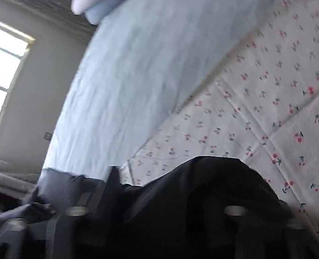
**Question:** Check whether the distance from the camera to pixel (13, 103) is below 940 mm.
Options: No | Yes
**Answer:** No

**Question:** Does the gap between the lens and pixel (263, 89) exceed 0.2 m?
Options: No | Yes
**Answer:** Yes

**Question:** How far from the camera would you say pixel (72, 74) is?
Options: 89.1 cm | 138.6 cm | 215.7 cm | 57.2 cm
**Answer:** 215.7 cm

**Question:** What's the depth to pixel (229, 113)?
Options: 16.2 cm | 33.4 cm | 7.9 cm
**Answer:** 33.4 cm

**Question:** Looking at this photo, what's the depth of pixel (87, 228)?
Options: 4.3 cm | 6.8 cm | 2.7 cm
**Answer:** 6.8 cm

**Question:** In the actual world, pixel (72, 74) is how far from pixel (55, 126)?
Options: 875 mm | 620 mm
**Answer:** 620 mm

